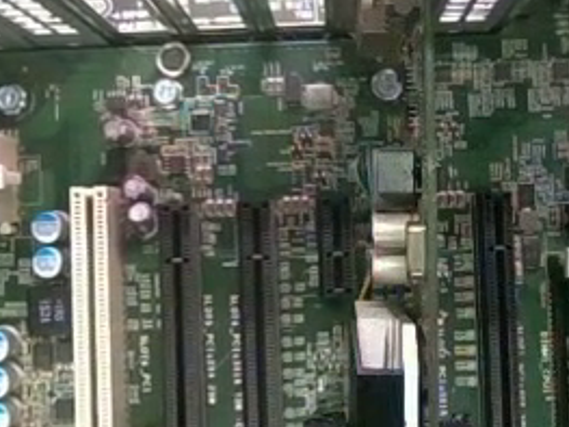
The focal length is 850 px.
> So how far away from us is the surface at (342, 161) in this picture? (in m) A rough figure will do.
0.23
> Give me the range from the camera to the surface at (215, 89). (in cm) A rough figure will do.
23
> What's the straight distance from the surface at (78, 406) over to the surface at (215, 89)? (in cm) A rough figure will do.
9
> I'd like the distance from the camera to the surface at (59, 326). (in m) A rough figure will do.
0.23
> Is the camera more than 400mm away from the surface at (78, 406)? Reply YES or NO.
NO
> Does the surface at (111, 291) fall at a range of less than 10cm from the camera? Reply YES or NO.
NO
